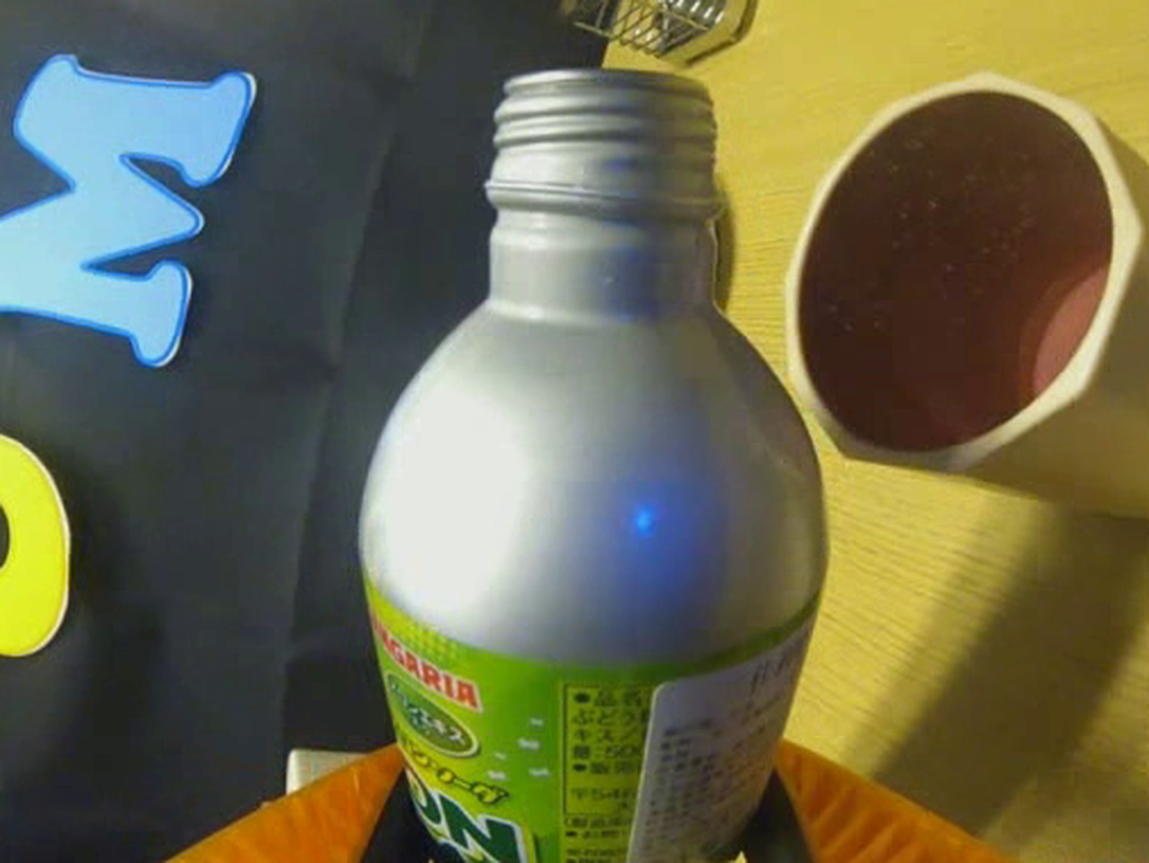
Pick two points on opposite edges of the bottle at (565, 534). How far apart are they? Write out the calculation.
Actual size ~ 5.8 cm
Edge pixels: (364, 577), (821, 480)
Size in pixels = sqrt((821 - 364)**2 + (577 - 480)**2) = 467 px
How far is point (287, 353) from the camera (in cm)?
71.3
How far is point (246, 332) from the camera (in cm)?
69.6
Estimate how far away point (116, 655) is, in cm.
64.1
